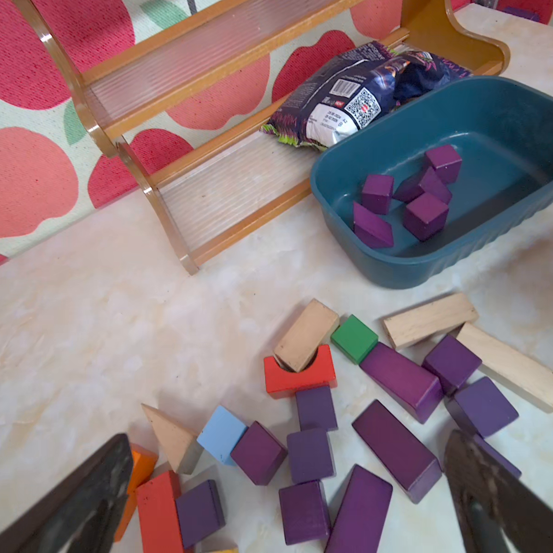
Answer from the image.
Prompt: From the wrist camera view, is the barcode at <344, 88> on the gripper's left side?
Response: No.

Prompt: What's the along-axis gap between the gripper tips and the barcode at <344, 88>? (in m)
Response: 0.35

Prompt: In the wrist camera, up or down from the end effector centerline, how far is the barcode at <344, 88>? (in m)
Response: up 0.10

